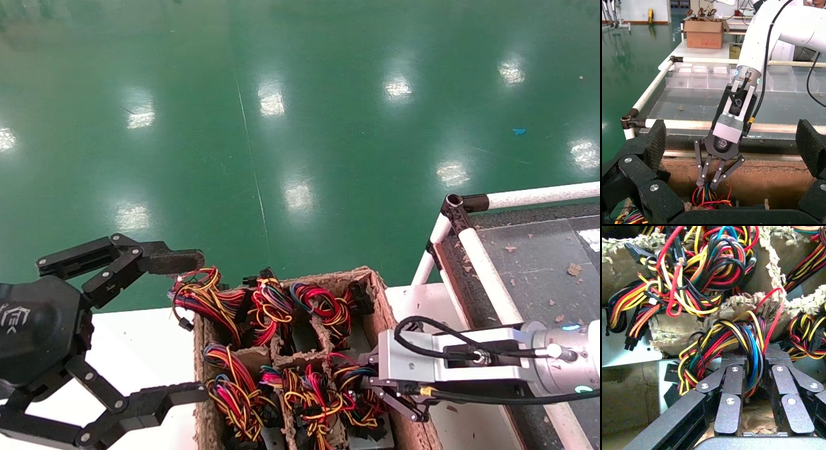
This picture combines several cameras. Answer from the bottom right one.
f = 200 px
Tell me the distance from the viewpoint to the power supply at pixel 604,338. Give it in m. I'd estimate 0.218 meters.
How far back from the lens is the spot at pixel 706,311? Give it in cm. 14.9 centimeters, roughly.
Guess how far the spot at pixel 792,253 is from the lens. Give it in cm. About 17.6 centimeters from the camera.
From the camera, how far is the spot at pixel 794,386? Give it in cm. Around 9.2 centimeters.
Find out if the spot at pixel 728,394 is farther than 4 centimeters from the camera Yep.
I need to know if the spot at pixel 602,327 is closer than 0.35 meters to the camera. Yep.
